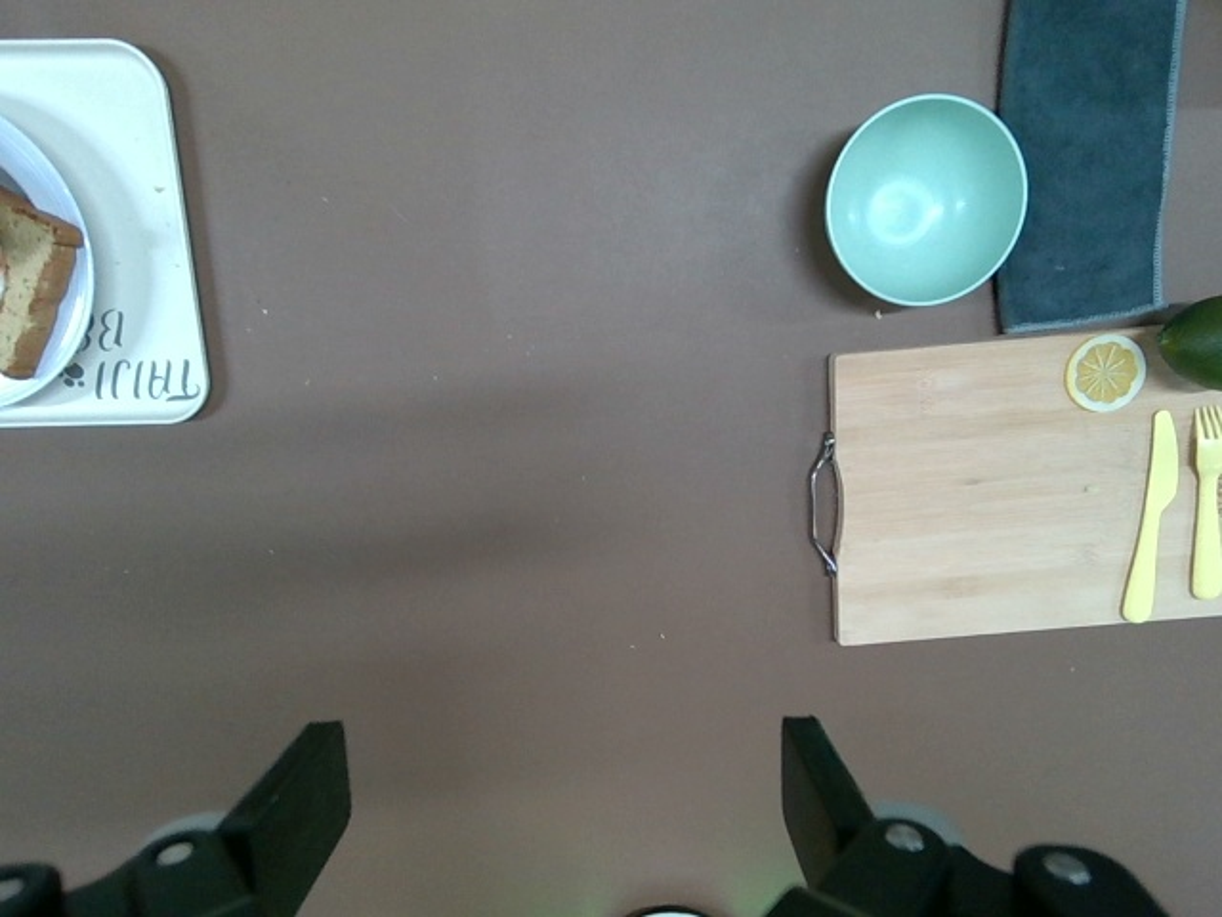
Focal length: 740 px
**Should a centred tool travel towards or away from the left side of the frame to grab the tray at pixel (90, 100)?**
towards

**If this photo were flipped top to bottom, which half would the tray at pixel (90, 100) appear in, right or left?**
left

